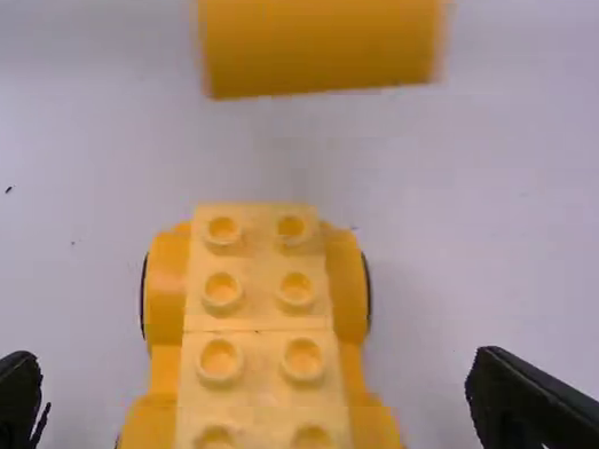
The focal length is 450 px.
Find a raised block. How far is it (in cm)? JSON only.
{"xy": [321, 10], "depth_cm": 6.0}
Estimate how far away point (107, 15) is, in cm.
28.3
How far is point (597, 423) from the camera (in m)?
0.062
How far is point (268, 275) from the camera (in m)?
0.103
